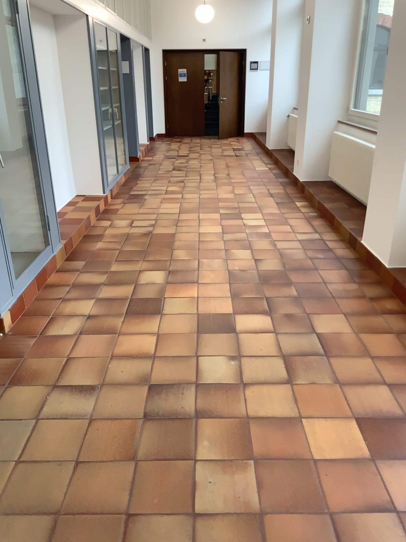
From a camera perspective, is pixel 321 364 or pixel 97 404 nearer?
pixel 97 404

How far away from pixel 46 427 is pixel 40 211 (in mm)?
2163

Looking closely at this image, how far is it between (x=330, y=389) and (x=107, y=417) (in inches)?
44.0

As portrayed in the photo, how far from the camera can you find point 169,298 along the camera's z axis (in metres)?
3.26

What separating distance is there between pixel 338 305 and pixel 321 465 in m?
1.51

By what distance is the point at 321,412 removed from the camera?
7.01 feet

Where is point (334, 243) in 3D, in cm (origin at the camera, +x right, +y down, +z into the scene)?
(127, -21, 433)

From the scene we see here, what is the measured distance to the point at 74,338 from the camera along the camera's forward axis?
109 inches

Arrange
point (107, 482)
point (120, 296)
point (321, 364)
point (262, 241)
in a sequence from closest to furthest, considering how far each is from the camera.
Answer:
point (107, 482), point (321, 364), point (120, 296), point (262, 241)

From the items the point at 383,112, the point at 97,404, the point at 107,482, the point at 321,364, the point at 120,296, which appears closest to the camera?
the point at 107,482

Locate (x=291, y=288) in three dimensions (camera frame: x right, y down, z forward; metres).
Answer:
(0.69, 0.17, 3.43)

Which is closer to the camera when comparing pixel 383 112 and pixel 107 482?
pixel 107 482

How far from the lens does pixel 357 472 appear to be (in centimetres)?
181

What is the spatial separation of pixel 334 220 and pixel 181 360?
308 cm

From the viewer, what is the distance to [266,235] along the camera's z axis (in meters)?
4.55

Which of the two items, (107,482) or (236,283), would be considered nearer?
(107,482)

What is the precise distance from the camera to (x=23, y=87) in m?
3.39

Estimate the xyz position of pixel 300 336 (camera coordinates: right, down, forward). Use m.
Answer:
(0.61, 0.44, 2.78)

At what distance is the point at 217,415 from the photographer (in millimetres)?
2127

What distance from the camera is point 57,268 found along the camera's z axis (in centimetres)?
378

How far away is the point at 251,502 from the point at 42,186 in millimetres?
2910

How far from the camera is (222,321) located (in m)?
2.95

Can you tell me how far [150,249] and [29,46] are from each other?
1886 mm
